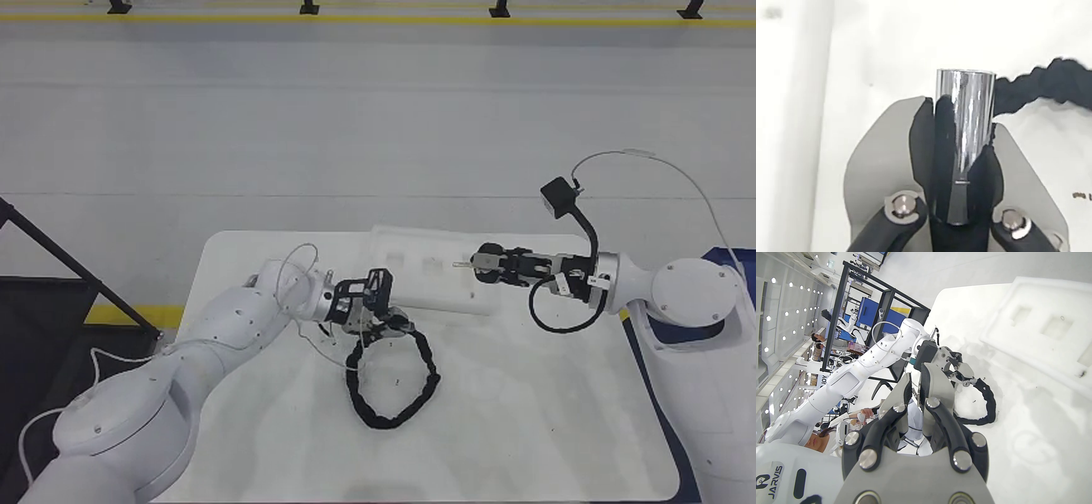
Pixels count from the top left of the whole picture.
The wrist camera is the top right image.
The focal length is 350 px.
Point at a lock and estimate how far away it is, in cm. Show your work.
Location: (963, 115)
Opposite edges: (952, 223), (966, 70)
Size in pixels = sqrt((966 - 952)**2 + (223 - 70)**2) = 154 px
True size ~ 4.7 cm
Depth = focal length * true size / size in pixels = 350 * 4.7 / 154 = 10.7 cm
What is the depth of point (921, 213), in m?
0.082
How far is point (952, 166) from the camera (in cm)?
10.5
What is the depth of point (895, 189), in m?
0.088
